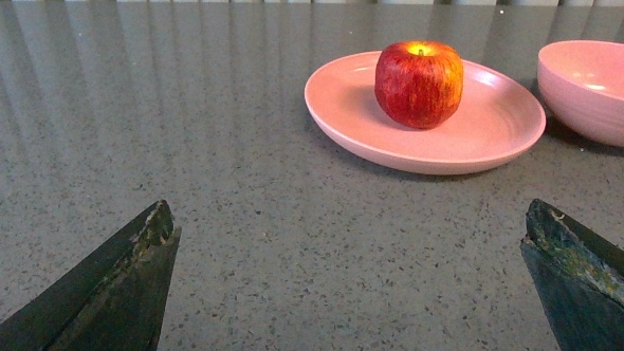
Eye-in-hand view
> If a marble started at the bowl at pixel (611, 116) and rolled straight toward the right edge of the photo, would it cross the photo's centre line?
no
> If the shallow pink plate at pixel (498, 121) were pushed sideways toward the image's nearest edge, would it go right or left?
right
